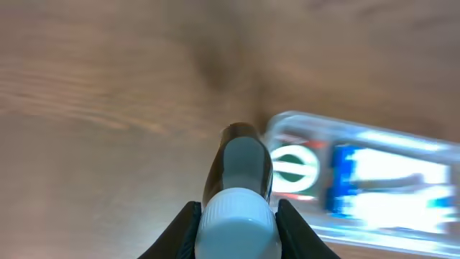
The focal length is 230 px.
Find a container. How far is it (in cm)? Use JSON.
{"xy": [366, 177], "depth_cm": 34.1}
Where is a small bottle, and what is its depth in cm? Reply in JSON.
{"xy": [237, 234], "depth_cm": 7.2}
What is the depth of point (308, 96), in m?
0.380
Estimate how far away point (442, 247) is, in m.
0.362
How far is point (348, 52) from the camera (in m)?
0.401
